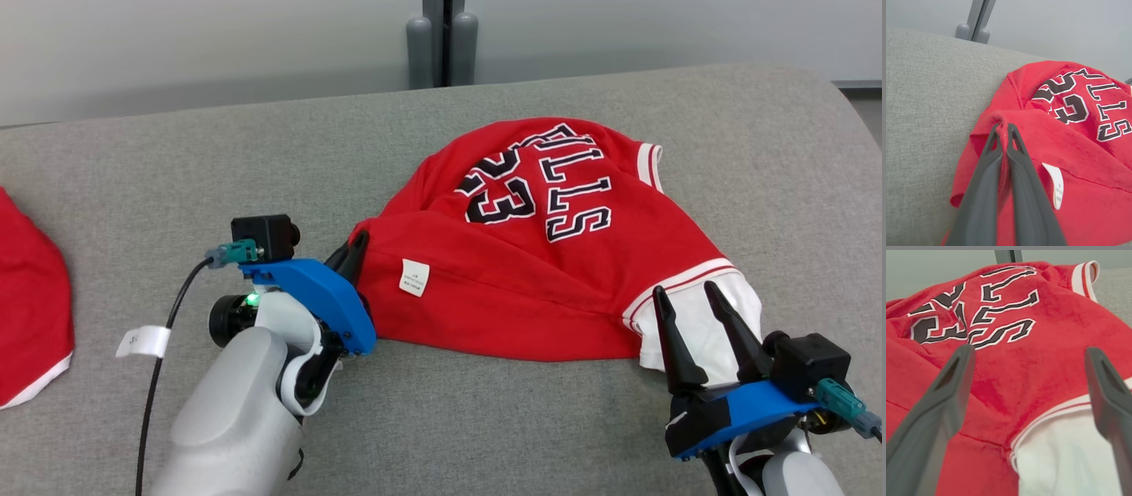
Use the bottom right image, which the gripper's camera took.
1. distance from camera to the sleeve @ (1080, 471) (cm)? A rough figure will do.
Its depth is about 14 centimeters.
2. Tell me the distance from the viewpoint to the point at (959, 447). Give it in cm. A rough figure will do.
Approximately 19 centimeters.
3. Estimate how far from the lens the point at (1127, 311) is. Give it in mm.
Depth: 275 millimeters.
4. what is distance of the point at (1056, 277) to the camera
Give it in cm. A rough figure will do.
Looks like 25 centimeters.
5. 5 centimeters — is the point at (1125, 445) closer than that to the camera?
no
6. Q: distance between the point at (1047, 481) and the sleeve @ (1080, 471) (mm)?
~16 millimeters
